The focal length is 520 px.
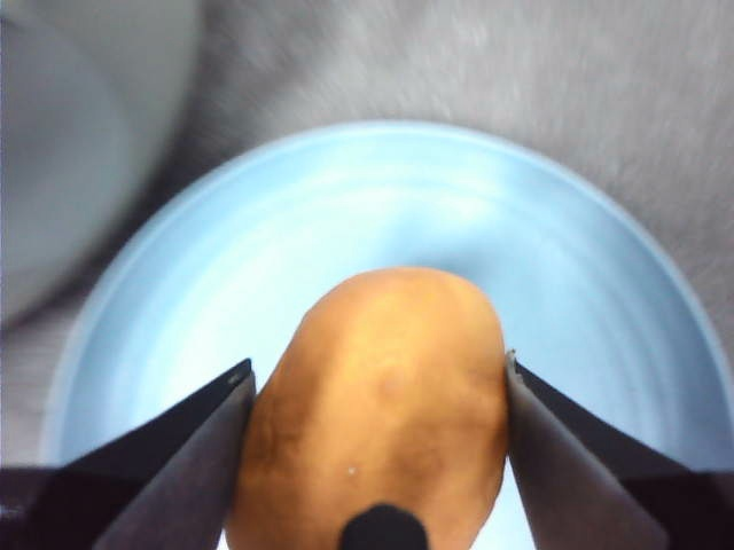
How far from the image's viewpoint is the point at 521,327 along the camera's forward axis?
6.97 inches

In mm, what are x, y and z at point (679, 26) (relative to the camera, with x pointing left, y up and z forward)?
(-121, 99, 207)

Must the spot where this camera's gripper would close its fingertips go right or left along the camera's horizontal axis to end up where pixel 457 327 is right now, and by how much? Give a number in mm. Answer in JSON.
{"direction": "right", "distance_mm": 17}

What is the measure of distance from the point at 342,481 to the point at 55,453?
0.112m

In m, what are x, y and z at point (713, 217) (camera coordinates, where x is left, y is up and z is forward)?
(-0.122, 0.020, 0.188)

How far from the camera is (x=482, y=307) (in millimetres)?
122

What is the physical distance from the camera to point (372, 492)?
0.299ft

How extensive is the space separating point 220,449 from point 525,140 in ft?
0.507

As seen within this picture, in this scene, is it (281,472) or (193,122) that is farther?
(193,122)

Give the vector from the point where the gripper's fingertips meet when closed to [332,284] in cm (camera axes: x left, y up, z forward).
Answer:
(1.6, 2.2, 4.9)

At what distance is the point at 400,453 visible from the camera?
0.310 ft

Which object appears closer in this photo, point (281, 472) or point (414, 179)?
point (281, 472)

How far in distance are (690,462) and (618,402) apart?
2.6 centimetres

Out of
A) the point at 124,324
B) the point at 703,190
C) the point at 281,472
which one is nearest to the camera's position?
the point at 281,472

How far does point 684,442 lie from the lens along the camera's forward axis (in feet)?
0.526

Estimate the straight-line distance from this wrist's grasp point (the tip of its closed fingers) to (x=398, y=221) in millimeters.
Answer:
69

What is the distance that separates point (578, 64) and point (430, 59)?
2.29 inches

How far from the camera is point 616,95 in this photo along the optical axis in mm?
201

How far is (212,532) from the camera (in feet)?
0.350

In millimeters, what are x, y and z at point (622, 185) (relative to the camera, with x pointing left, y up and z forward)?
(-91, 33, 192)

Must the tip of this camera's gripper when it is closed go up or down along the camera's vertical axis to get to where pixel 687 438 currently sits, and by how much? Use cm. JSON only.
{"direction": "down", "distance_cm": 2.5}

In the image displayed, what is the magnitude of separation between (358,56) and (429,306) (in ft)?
0.458

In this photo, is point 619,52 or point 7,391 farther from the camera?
point 619,52

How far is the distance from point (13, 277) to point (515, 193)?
0.157m

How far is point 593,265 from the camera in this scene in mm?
176

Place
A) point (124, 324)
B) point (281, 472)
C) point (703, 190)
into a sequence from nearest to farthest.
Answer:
point (281, 472) < point (124, 324) < point (703, 190)

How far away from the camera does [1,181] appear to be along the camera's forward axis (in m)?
0.126
